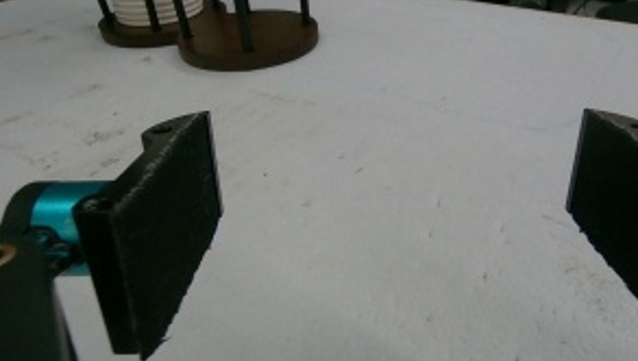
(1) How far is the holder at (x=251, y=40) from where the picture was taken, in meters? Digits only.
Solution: 0.324
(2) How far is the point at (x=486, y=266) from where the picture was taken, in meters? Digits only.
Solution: 0.168
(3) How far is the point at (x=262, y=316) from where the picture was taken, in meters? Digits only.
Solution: 0.161
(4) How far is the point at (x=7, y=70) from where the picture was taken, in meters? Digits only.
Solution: 0.366
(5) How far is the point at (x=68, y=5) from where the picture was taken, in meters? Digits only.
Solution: 0.510
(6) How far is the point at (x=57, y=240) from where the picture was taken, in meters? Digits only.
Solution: 0.077
